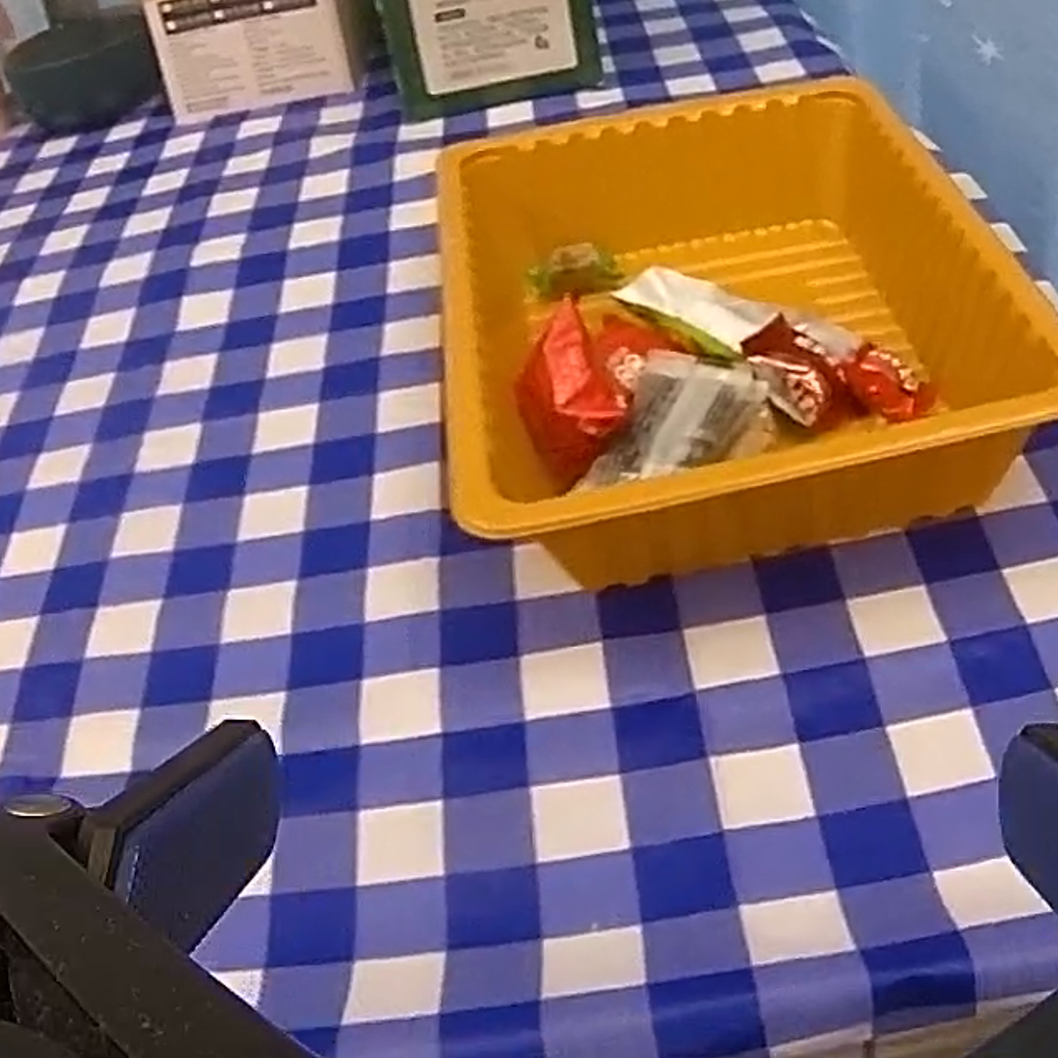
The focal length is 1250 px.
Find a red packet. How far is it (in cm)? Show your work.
Pixel: (574, 405)
Edges: (535, 342), (600, 452)
Size in the image = √((600 - 535)² + (452 - 342)²) = 128 px
Physical size ≈ 5.0 cm
Distance from the camera = focal length · physical size / size in the image = 1250 · 5.0 / 128 = 48.8 cm
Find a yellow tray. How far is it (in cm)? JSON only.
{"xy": [795, 194], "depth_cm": 60.7}
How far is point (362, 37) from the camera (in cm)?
84.5
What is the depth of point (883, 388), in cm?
48.6
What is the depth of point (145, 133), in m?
0.82
